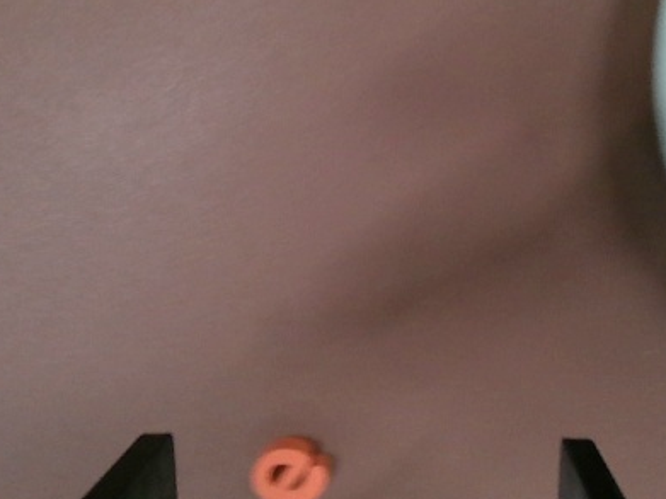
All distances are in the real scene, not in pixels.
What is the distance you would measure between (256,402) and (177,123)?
0.341 feet

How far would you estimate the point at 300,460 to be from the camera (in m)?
0.247

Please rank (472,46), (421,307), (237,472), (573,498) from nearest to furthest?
1. (573,498)
2. (472,46)
3. (421,307)
4. (237,472)

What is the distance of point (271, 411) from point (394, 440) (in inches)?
1.84

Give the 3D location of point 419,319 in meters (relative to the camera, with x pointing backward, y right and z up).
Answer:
(-0.235, 0.031, -0.025)

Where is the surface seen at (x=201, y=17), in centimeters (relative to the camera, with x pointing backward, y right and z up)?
(-21.6, -4.2, 7.5)

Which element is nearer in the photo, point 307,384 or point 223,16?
point 223,16

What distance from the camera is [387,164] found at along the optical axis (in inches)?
8.74

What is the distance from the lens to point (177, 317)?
24.4 centimetres

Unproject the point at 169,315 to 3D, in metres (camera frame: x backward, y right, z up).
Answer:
(-0.245, -0.057, -0.023)

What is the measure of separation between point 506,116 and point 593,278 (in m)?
0.065

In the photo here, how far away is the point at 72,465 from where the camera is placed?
264 mm

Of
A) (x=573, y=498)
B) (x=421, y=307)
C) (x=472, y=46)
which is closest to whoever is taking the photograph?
(x=573, y=498)

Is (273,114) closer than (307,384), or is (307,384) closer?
(273,114)

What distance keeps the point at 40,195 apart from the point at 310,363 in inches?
4.33

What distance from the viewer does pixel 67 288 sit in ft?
0.807

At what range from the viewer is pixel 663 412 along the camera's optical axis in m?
0.235

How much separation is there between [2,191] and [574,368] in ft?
0.689

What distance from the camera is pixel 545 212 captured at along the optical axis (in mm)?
220

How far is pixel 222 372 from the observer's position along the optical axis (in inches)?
9.78

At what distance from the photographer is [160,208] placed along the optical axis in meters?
0.234

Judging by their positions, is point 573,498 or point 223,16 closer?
point 573,498

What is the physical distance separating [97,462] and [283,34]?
0.172m
